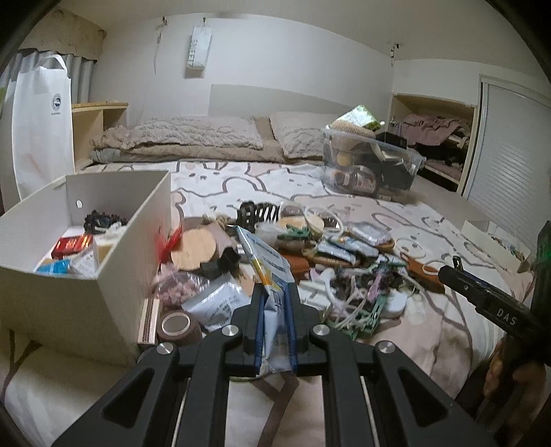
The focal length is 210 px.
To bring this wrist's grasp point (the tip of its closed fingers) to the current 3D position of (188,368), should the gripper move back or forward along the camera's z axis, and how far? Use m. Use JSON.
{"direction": "back", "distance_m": 0.072}

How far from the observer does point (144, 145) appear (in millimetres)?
738

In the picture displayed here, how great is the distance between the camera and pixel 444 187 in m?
1.058

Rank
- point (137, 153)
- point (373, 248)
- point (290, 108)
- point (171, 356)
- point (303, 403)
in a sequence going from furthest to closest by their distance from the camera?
1. point (290, 108)
2. point (137, 153)
3. point (373, 248)
4. point (303, 403)
5. point (171, 356)

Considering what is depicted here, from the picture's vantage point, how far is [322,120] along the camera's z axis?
3.593ft

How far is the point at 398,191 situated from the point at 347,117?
0.327 meters

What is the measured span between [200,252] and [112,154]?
2.820ft

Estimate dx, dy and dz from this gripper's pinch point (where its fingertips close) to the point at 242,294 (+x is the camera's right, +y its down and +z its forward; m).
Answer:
(-0.033, 0.030, 0.093)

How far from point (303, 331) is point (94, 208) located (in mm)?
462

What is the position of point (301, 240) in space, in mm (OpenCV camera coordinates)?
(44, 8, 327)

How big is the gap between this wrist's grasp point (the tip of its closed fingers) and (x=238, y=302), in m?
0.092

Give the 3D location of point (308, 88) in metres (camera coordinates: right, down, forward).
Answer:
(0.240, -0.999, 1.168)

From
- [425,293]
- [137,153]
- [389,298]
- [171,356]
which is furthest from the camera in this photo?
[137,153]

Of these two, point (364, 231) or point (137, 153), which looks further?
point (137, 153)

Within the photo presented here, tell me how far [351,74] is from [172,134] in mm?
1304

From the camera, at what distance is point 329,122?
109.8 cm

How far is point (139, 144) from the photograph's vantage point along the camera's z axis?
0.728 metres

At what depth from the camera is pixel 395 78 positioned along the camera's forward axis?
1.157 m

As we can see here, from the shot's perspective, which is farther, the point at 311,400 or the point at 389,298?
the point at 389,298

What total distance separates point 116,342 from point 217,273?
14.0cm

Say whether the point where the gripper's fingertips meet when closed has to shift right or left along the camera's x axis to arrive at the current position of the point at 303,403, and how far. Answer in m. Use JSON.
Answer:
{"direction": "right", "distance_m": 0.027}

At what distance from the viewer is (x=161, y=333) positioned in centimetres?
16.1

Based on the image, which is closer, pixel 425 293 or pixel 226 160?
pixel 425 293

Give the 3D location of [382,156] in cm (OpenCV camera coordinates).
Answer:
(36.9, -26.6, 61.0)

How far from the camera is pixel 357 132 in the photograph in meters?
0.563

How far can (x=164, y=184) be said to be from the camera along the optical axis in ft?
0.973

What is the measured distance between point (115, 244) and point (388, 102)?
1.944 meters
